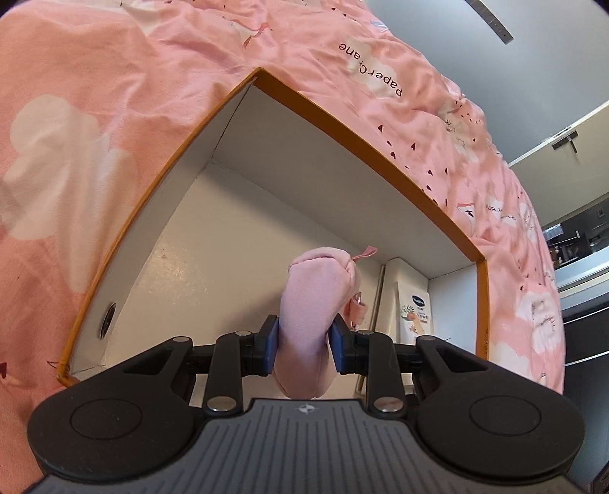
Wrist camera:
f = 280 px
* **viewer distance to the open box at pixel (266, 167) (inches):** 10.1
* **the white cream tube at pixel (416, 311) distance from the open box at pixel (266, 167) (inches):** 8.5
* **viewer distance to the soft pink pouch at pixel (312, 304) (inches):** 5.5
* **the flat white carton at pixel (400, 266) camera distance (inches):** 12.4
* **depth at the white cream tube at pixel (416, 311) (inches):** 11.4
* **sensor-to-pink bedcover at pixel (95, 113) distance (inches):** 6.2
* **extra depth of the point at (233, 203) over the point at (99, 298) (inches):** 6.4
* **the point at (141, 288) distance to camera (inches):** 7.4
